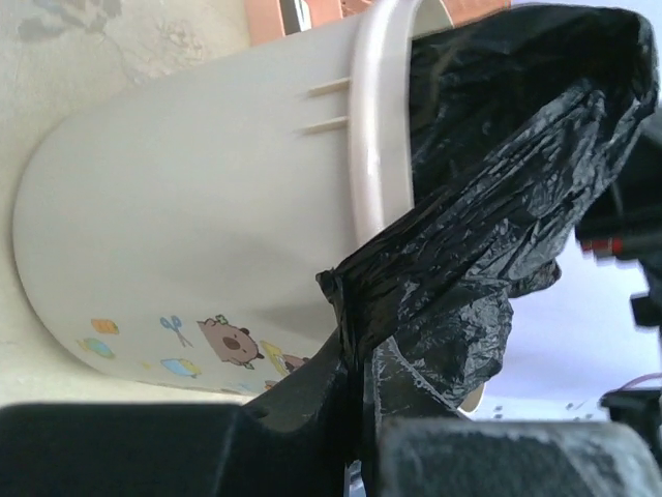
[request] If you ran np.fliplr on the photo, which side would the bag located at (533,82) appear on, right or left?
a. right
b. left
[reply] b. left
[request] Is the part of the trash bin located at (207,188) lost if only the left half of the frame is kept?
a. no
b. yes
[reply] a. no
